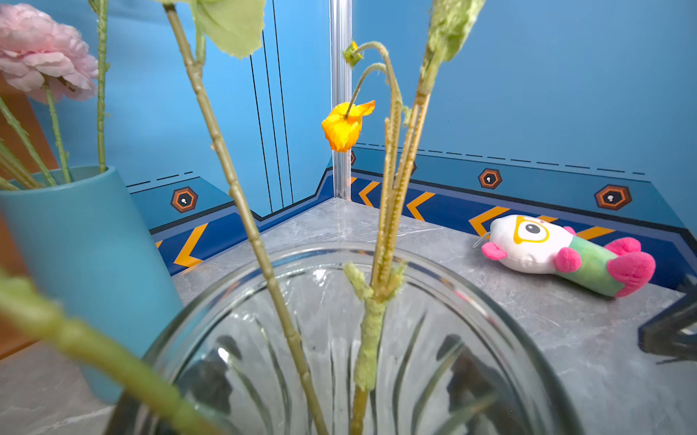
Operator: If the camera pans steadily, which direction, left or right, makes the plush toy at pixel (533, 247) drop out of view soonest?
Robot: left
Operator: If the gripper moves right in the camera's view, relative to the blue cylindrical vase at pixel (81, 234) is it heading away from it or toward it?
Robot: away from it
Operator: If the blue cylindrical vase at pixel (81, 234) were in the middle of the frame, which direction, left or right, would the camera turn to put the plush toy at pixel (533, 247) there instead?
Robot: right
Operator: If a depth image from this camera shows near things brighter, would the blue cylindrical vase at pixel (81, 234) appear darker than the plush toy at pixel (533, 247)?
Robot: no
